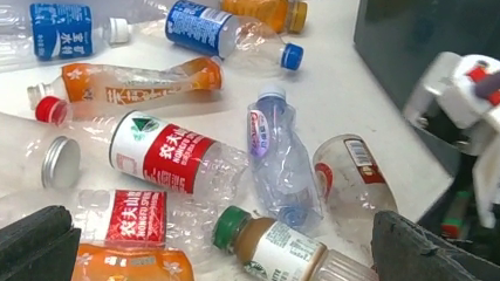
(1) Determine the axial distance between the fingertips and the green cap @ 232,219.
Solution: approx. 16 centimeters
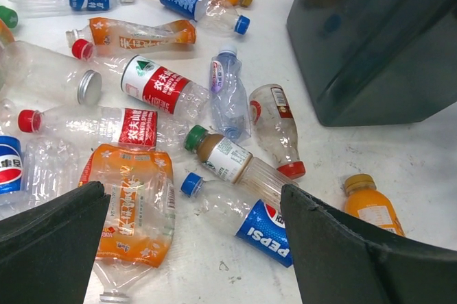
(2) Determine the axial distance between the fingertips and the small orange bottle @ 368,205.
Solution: approx. 12 centimeters
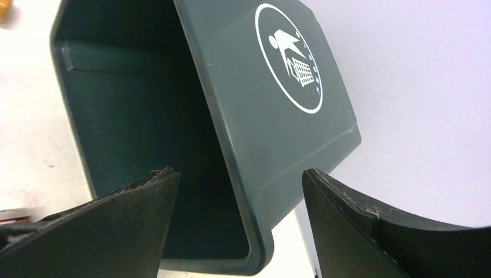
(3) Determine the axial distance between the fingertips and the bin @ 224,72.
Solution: approx. 6 centimeters
